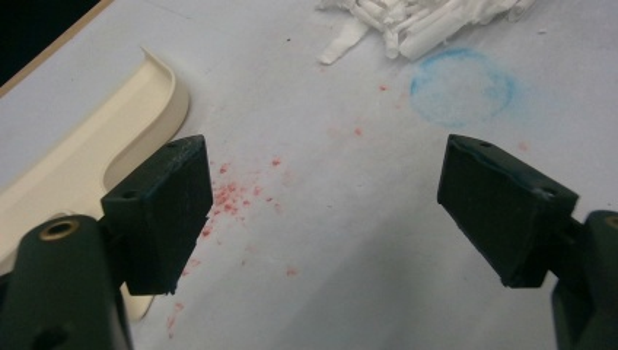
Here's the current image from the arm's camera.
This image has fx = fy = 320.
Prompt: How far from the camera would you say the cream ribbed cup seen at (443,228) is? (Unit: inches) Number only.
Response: No cream ribbed cup visible

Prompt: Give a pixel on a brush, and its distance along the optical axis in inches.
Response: Brush not found

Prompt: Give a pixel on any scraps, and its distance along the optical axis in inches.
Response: (421,22), 6.8 in

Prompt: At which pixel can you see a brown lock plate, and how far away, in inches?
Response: Brown lock plate not found

